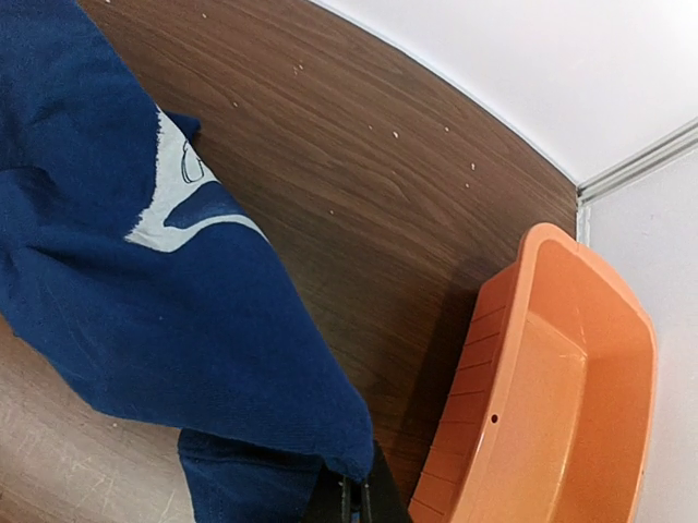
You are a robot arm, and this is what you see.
Query: What's the extra depth of the surface at column 384, row 22 beyond the surface at column 603, row 307?
[a] 65 mm
[b] 111 mm
[c] 39 mm
Result: [b] 111 mm
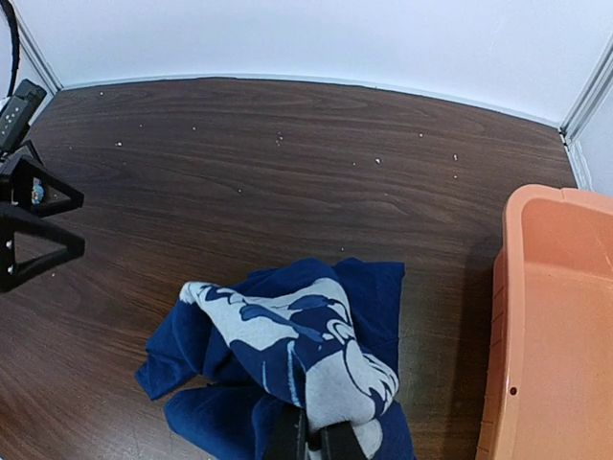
Query: What's the extra depth of the surface at column 381, row 126 beyond the surface at column 377, row 195?
[a] 115 mm
[b] 60 mm
Result: [b] 60 mm
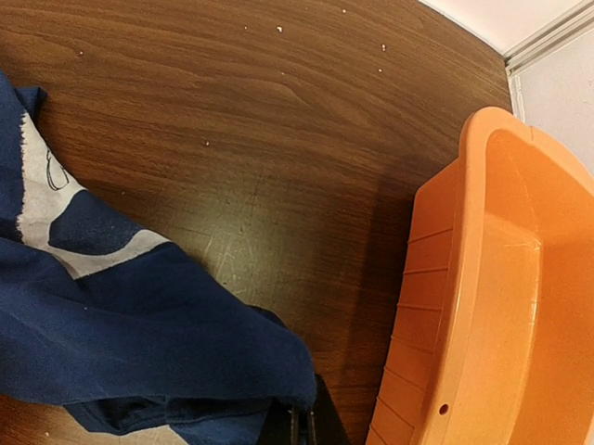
Query: What's the extra depth of the surface at column 245, row 184 beyond the surface at column 320, row 424?
[a] 94 mm
[b] 282 mm
[c] 163 mm
Result: [c] 163 mm
